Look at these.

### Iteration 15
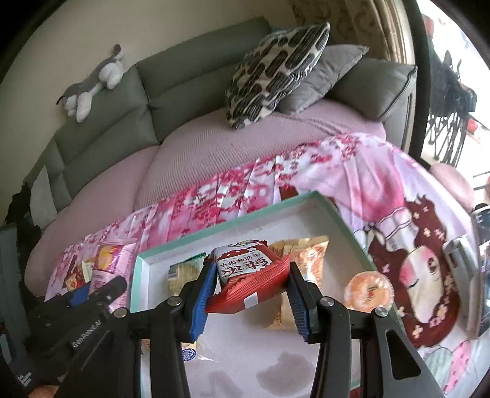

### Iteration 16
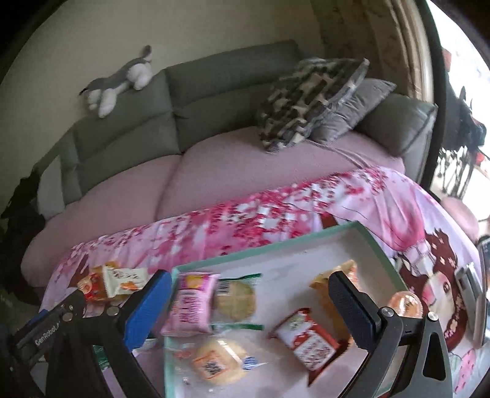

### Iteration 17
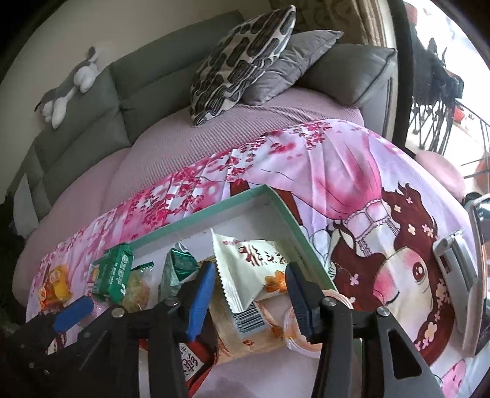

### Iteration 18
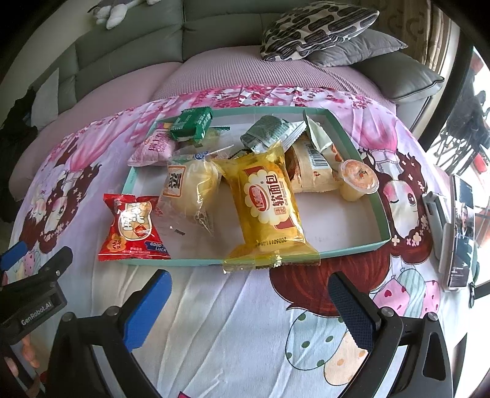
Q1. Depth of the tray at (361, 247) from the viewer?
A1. About 14.9 centimeters

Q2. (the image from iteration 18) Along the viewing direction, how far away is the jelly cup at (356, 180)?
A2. About 17.0 centimeters

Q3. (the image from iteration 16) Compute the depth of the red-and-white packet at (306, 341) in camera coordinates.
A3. About 15.2 centimeters

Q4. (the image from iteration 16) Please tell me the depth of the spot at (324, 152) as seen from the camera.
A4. About 47.0 centimeters

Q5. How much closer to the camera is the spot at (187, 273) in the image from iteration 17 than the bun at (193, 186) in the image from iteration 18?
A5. 3.2 centimeters

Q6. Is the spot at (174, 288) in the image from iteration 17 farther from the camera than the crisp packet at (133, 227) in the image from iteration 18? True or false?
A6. False

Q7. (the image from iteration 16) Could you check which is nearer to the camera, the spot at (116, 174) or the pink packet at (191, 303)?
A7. The pink packet at (191, 303)

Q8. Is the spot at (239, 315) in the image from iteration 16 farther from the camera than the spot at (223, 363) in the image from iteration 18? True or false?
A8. True

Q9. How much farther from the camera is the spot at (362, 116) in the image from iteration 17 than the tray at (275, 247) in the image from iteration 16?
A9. 16.1 centimeters

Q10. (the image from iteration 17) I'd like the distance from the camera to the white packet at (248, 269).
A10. About 12.7 centimeters

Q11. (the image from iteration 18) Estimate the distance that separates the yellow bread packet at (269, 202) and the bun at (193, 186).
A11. About 7.3 centimeters

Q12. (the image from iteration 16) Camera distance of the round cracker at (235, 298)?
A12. About 21.4 centimeters

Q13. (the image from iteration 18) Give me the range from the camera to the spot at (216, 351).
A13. About 13.5 centimeters

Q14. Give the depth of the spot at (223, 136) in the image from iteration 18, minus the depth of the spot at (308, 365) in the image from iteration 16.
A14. 12.9 centimeters

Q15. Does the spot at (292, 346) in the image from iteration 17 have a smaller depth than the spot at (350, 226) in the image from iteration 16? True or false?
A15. True

